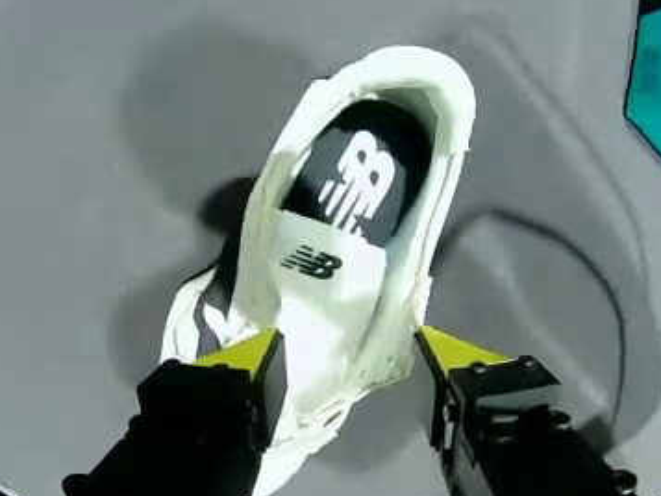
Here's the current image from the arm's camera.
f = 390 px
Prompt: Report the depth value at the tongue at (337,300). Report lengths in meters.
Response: 0.166m

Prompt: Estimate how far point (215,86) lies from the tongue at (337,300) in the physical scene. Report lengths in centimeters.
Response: 15.4cm

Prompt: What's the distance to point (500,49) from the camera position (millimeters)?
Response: 245mm

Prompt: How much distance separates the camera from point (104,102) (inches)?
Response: 8.4in

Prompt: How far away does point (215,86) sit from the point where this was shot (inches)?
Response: 8.8in

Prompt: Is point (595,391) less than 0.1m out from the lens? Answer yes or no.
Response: no

